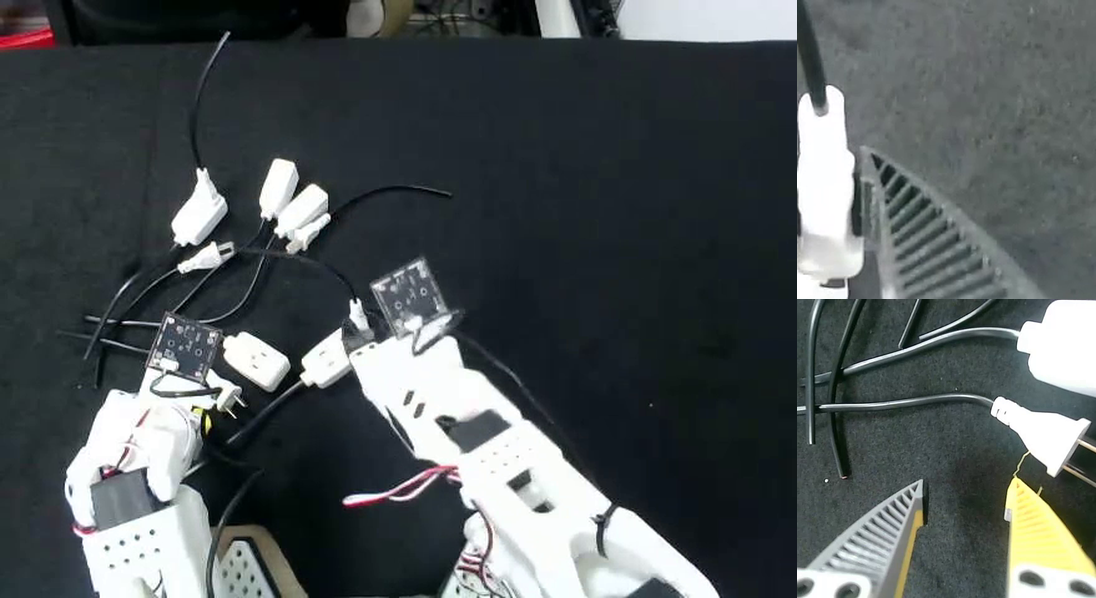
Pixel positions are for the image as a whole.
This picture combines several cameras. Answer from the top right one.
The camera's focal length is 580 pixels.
[request] What is the distance between the surface at (995, 291) and the surface at (961, 93), measured point to point?
[reply] 10.7 cm
[request] i need the depth for the white outlet block at (807, 291)
[reply] 15.2 cm
[request] Which has the lower depth value, the white plug at (824, 185) or the surface at (1082, 26)?
[reply] The white plug at (824, 185)
[request] Depth reading at the surface at (1080, 64)?
[reply] 19.8 cm
[request] The surface at (942, 85): less than 14 cm from camera? True or false?
[reply] False
